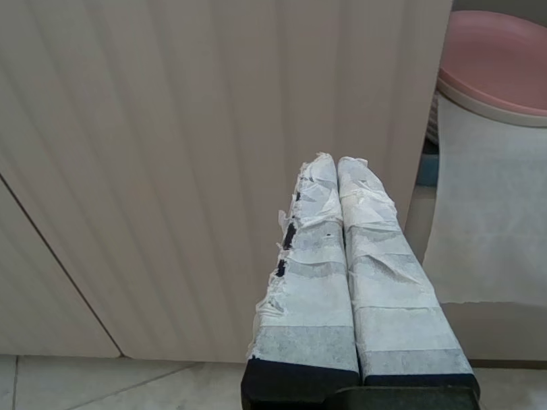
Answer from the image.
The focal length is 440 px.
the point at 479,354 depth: 0.64 meters
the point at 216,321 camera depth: 0.59 meters
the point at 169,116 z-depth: 0.36 meters
